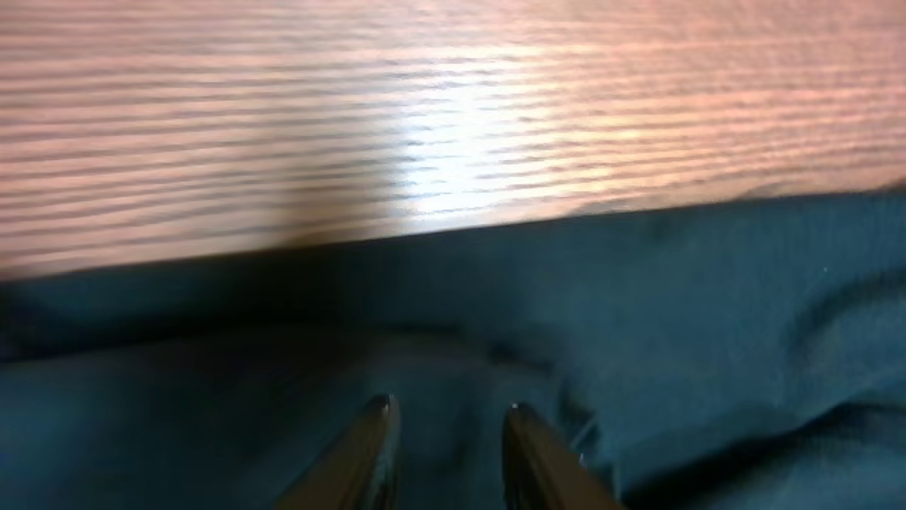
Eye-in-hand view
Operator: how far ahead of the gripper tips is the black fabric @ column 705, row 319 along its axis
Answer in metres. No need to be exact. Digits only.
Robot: 0.07
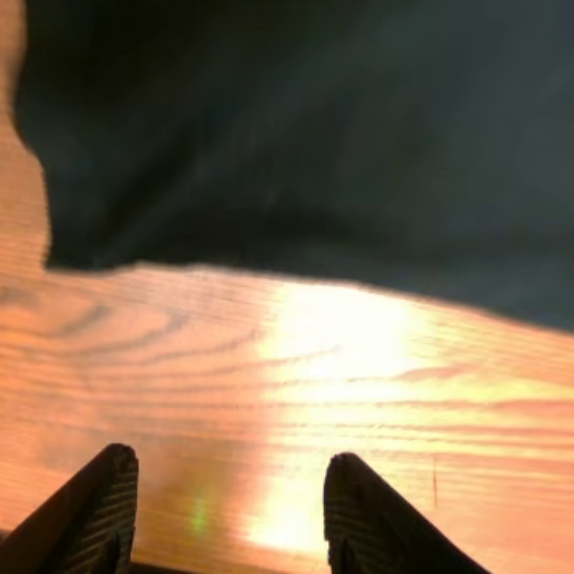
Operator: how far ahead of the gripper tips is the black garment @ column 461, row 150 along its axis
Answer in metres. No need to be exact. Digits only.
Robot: 0.09
